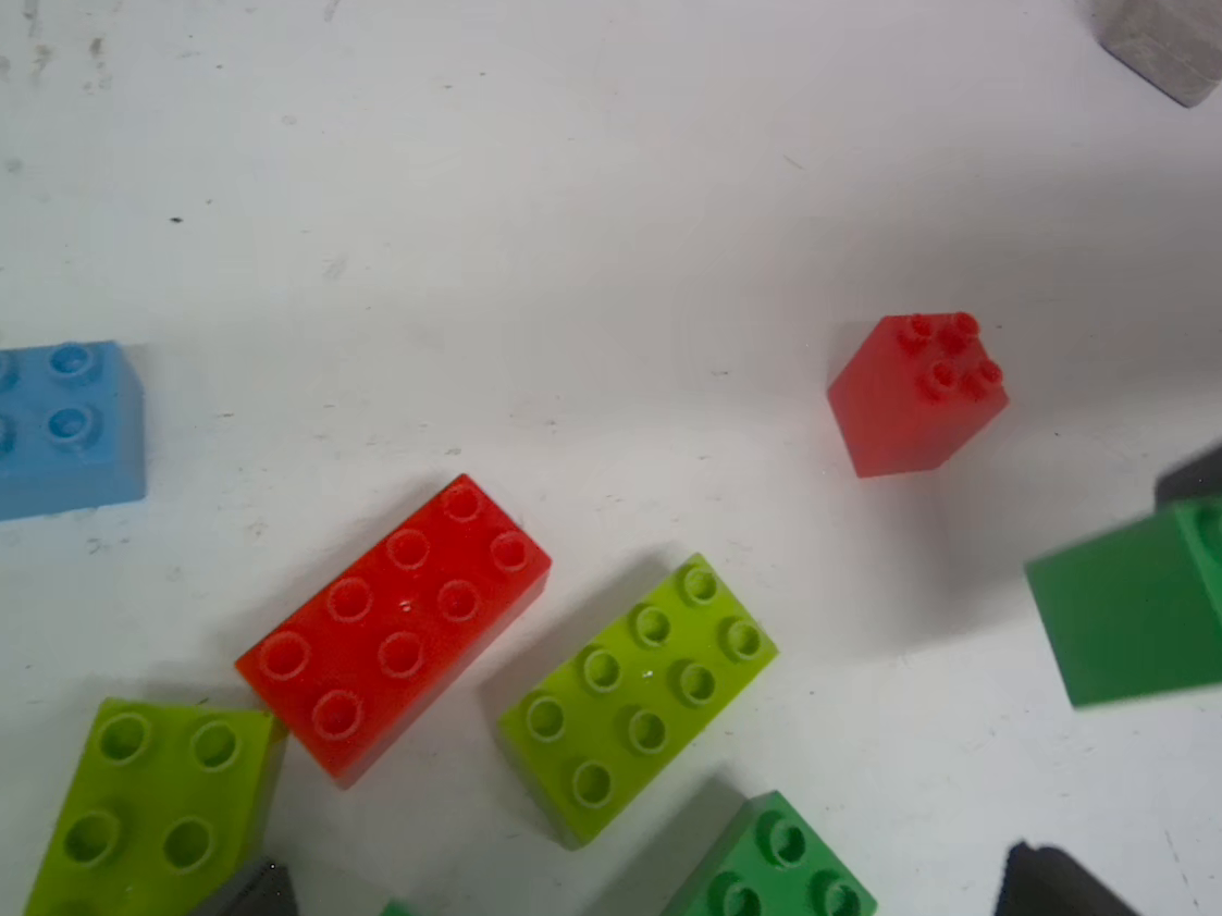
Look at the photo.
[request] From end to end, how long is the lime oblong brick located at 622,706?
Options: 2.5 in | 1.2 in | 5.5 in
[reply] 2.5 in
[request] I'm curious how wide the lime oblong brick located at 622,706 is.
Options: 1.2 in | 2.0 in
[reply] 1.2 in
[request] Looking at this photo, what's the depth of the blue square brick located at 42,416?
Options: 4.4 in | 6.3 in | 3.1 in | 8.9 in
[reply] 6.3 in
[request] camera to the lime oblong brick located at 622,706 distance pls
Options: 6.6 in | 4.6 in
[reply] 6.6 in
